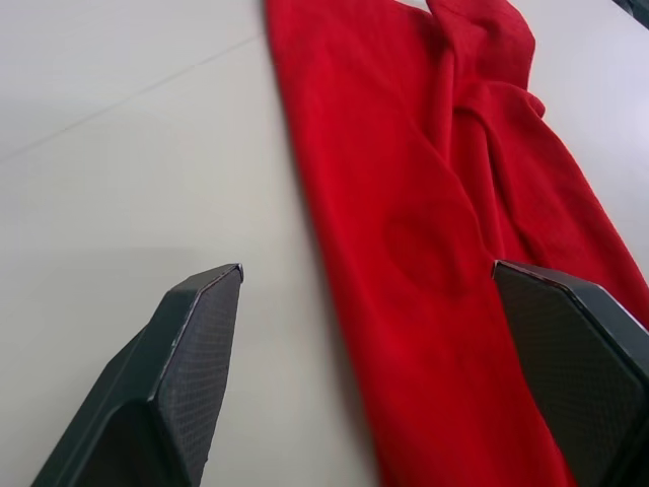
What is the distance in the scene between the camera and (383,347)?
0.127 meters

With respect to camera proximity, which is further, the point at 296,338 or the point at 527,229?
the point at 527,229

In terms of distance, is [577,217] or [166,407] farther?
[577,217]

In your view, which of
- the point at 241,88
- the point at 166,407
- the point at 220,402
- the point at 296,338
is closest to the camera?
the point at 166,407

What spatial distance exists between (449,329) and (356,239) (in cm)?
4.4

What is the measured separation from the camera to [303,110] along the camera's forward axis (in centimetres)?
17.7

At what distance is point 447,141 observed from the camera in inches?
7.54

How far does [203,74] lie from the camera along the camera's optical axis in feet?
0.567

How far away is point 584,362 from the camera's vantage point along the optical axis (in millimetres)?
66

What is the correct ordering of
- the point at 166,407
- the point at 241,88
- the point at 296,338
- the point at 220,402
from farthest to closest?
the point at 241,88 → the point at 296,338 → the point at 220,402 → the point at 166,407

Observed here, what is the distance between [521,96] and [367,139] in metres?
0.110

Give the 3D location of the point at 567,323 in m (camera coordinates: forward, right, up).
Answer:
(0.070, 0.043, -0.014)

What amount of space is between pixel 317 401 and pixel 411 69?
0.176 meters

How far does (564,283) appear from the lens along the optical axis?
7.4cm

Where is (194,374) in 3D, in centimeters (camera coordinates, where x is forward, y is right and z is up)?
(6.8, -2.2, -2.3)

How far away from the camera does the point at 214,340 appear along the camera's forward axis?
7.8cm

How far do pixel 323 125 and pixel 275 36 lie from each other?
0.068m

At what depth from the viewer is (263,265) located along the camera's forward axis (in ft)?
0.443

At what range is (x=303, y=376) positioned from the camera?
0.388ft

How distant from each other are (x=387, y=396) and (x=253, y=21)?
0.620 feet

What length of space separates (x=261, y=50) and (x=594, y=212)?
0.627 ft

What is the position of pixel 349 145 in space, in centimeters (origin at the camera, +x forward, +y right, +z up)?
(16.9, 1.1, 4.1)

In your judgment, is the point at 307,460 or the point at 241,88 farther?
the point at 241,88
